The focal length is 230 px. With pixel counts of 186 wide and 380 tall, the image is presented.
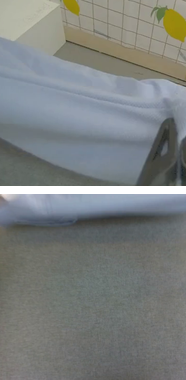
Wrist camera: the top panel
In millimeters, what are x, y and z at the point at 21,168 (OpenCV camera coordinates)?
(-59, 66, 228)

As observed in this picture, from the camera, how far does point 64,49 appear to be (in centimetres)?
93.0

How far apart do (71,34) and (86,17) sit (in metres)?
0.108

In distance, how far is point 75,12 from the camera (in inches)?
32.65

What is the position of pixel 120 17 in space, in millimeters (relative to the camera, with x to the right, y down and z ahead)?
(85, -236, 750)

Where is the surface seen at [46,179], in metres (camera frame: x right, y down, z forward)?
(-0.038, 0.075, 0.219)

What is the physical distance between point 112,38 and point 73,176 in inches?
26.11

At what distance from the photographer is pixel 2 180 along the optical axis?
221 millimetres

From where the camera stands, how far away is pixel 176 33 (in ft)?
2.250

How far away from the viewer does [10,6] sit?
822mm

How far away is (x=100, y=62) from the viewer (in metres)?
0.875

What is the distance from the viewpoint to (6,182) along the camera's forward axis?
22.0 centimetres

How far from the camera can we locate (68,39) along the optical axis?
928 mm

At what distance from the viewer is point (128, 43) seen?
2.640ft
